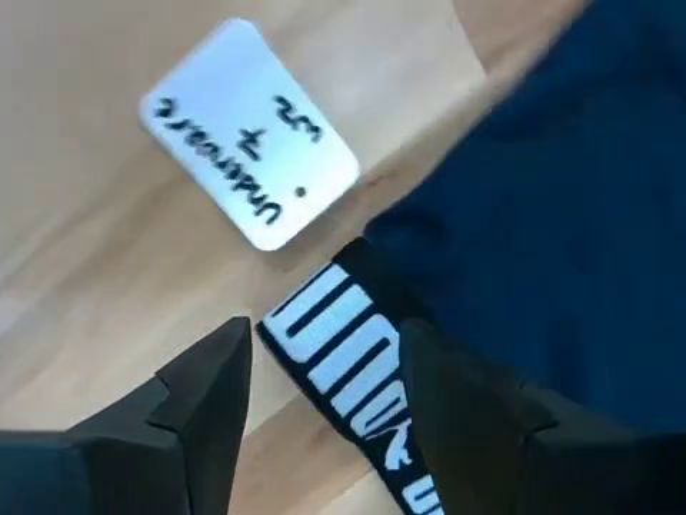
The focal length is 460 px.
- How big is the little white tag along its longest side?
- 5.2 cm
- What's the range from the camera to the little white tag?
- 11.7 cm
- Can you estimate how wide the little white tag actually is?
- 3.5 cm
